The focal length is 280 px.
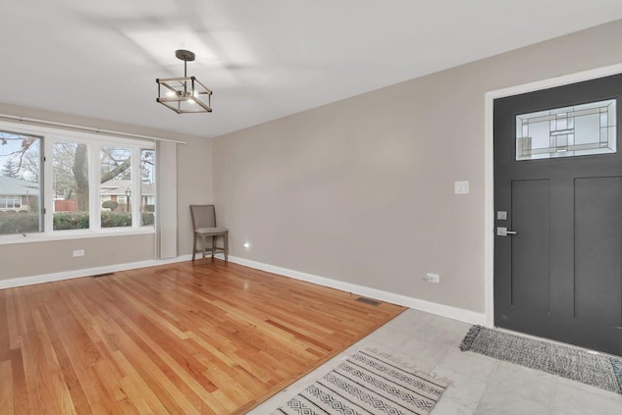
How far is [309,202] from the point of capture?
418 cm

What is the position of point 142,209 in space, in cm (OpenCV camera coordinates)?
(-309, 4, 514)

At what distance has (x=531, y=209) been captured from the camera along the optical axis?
2517mm

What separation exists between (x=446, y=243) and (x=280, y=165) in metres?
2.76

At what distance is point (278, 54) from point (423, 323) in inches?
116

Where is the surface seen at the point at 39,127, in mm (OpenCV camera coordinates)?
(-3952, -1171, 4071)

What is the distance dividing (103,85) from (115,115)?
4.20ft

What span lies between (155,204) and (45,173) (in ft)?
5.09

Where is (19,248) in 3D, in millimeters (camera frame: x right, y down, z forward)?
(-4110, 580, 3940)

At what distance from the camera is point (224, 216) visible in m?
5.73

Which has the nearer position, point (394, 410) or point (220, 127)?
point (394, 410)

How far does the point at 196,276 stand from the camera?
14.8ft

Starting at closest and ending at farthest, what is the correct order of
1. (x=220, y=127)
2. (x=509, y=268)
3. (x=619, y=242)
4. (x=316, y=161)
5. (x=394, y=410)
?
(x=394, y=410) < (x=619, y=242) < (x=509, y=268) < (x=316, y=161) < (x=220, y=127)

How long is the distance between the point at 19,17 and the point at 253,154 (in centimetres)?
324

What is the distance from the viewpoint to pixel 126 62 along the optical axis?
2.73m

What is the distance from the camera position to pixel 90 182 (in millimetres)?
4607

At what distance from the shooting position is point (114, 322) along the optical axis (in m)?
2.81

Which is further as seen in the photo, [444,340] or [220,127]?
[220,127]

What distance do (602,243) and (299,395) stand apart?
2572mm

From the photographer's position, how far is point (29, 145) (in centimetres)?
411

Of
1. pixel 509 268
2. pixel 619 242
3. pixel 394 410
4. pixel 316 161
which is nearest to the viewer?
pixel 394 410

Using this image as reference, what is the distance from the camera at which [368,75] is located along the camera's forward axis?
3.06 m

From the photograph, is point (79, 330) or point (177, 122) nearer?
point (79, 330)
